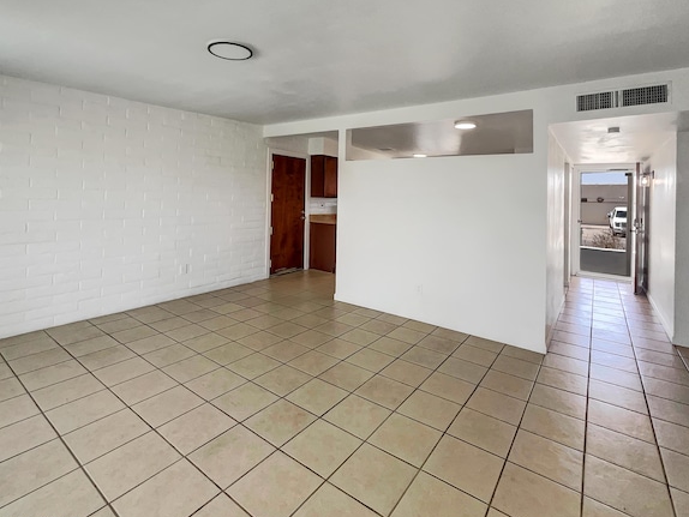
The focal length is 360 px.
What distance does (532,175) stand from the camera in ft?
11.1

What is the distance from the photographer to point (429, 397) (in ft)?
8.55

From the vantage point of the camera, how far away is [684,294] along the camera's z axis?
3627 millimetres

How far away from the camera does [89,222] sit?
409cm

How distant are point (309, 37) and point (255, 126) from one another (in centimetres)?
355

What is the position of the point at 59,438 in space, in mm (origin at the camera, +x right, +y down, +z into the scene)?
(-1645, 1041, 2094)

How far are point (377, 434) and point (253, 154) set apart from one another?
4.82 m

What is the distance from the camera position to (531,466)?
1.92 m

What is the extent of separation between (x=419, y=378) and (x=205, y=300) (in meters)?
3.28

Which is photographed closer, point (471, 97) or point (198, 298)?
point (471, 97)

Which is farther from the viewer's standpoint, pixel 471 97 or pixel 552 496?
pixel 471 97

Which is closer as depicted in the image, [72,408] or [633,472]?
[633,472]

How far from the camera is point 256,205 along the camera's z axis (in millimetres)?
5953

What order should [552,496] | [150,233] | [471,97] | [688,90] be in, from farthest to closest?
[150,233]
[471,97]
[688,90]
[552,496]

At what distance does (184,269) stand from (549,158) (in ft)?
15.0

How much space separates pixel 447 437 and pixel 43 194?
4.35 m

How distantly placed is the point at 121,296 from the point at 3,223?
4.44 feet

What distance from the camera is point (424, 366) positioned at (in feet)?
10.2

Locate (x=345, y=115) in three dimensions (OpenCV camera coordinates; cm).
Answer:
(1, -185, 476)

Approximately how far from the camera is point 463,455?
6.57 feet

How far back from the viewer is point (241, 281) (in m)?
5.90

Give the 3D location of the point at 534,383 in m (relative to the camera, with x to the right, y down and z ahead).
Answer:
(1.50, 0.99, 2.85)

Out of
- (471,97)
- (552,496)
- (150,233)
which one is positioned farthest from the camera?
(150,233)
